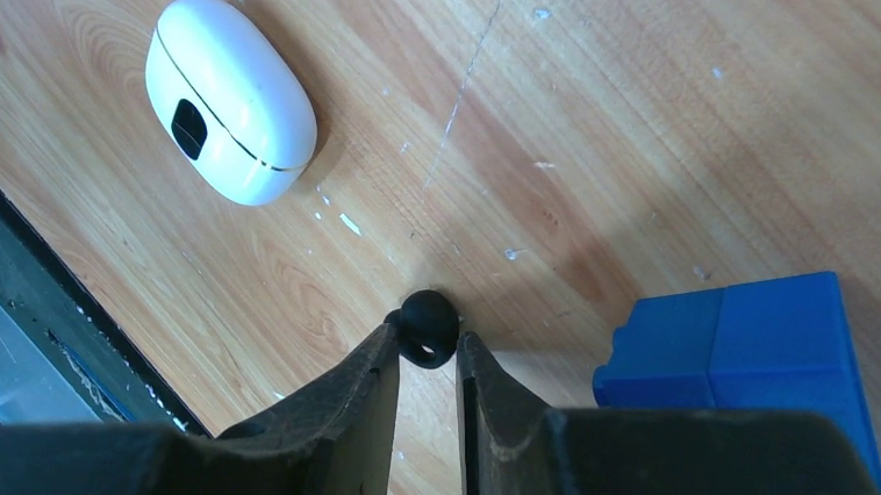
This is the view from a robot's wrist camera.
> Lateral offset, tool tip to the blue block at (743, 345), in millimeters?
The lateral offset of the blue block at (743, 345) from the gripper fingertips is 57 millimeters to the right.
